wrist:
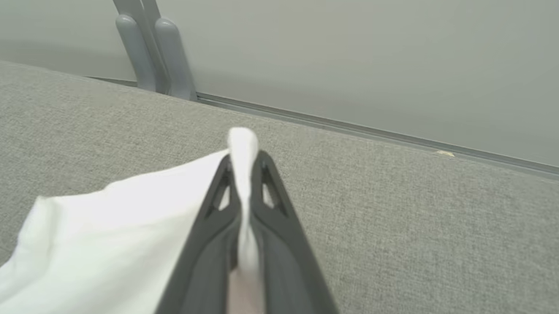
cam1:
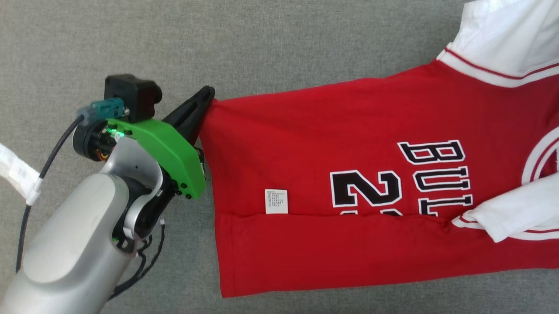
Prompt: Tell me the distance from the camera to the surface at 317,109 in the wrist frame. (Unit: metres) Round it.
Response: 0.60 meters

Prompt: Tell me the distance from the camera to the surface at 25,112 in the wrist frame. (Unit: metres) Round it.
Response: 0.28 meters

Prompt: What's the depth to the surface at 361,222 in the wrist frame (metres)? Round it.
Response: 0.24 meters

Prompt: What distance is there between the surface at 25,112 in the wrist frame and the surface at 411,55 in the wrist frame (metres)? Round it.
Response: 0.45 meters

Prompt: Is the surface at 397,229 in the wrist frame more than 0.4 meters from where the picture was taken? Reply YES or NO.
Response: NO

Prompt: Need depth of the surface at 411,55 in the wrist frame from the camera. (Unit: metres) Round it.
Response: 0.48 meters

